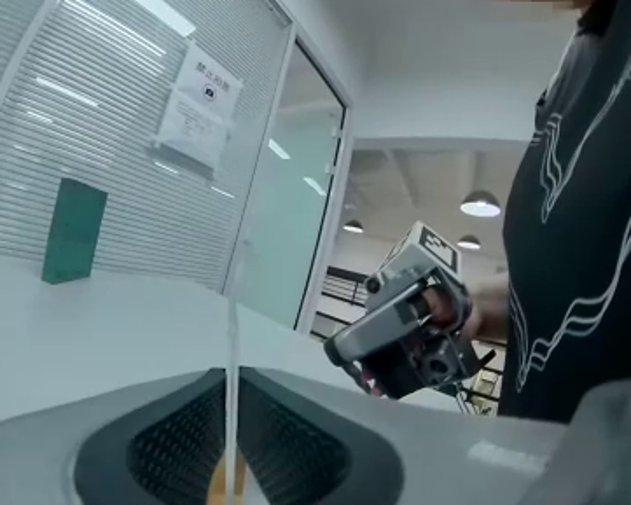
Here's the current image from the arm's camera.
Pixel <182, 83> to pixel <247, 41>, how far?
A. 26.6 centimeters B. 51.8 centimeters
B
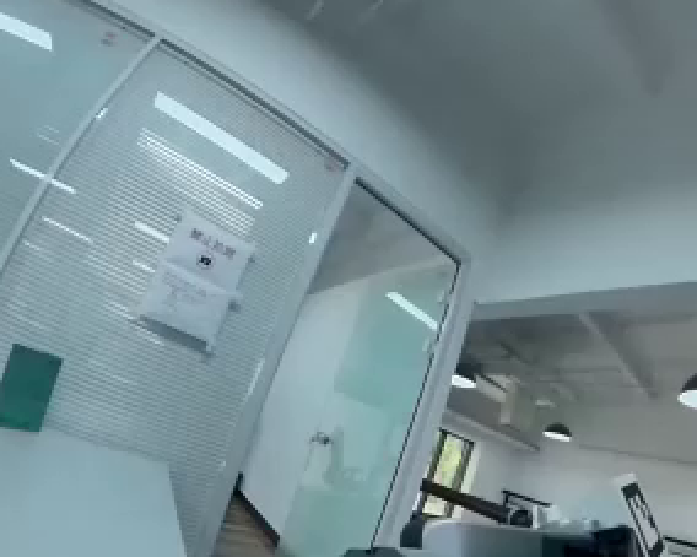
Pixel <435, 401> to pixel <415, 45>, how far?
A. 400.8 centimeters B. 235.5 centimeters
B
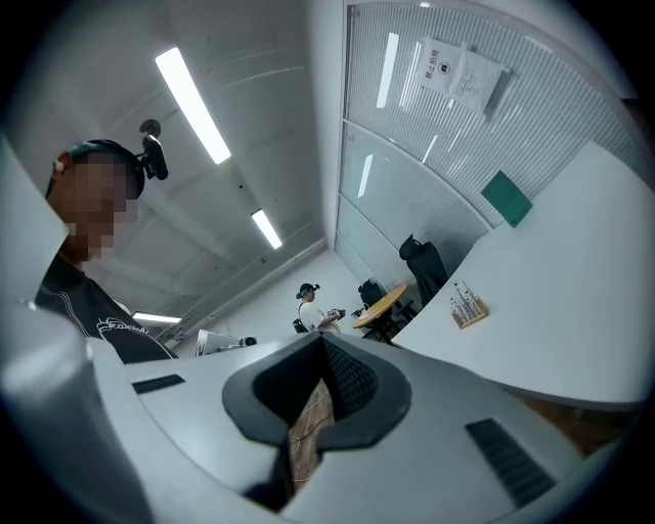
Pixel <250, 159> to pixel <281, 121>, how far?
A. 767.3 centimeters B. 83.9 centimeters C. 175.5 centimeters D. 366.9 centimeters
B
